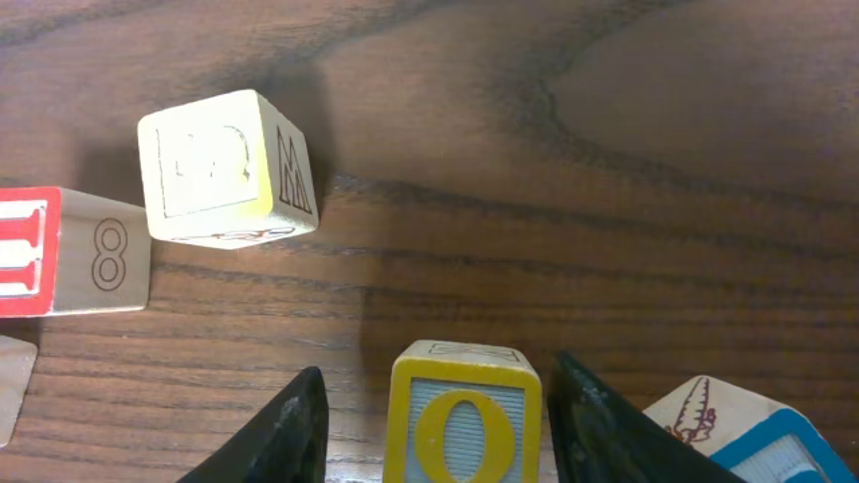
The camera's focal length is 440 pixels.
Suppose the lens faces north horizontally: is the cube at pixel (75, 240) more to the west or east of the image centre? West
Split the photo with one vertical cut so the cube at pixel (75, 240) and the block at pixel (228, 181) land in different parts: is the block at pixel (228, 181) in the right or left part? Right
